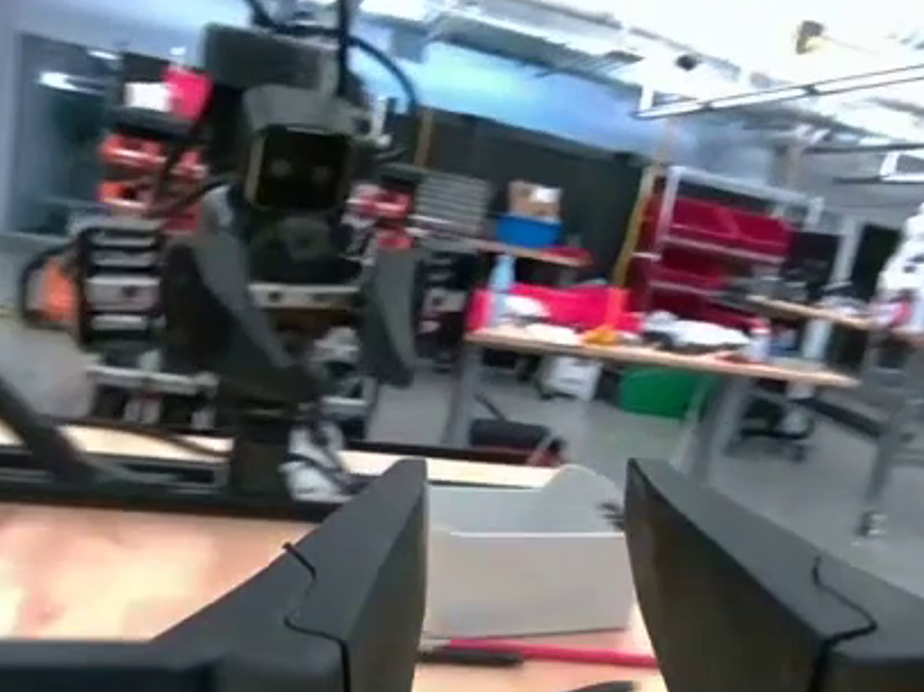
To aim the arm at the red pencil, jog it 4.2 cm to the right and 29.8 cm down.
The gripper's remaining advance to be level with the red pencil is 29.5 cm.
